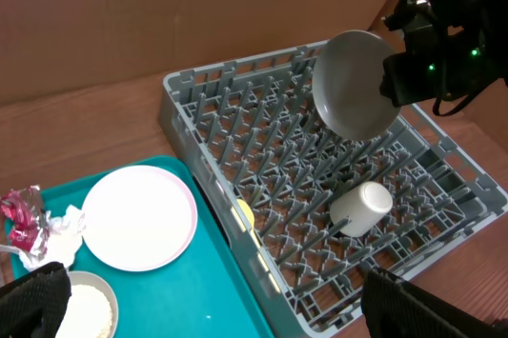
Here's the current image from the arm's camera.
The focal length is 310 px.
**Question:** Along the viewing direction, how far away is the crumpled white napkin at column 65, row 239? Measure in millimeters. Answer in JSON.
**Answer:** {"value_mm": 456}

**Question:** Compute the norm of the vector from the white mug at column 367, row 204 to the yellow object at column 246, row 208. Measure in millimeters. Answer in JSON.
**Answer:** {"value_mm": 188}

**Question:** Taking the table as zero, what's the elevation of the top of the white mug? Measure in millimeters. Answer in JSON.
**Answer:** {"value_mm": 119}

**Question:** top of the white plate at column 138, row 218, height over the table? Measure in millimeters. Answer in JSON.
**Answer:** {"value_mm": 19}

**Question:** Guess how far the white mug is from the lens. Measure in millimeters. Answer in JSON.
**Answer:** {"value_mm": 479}

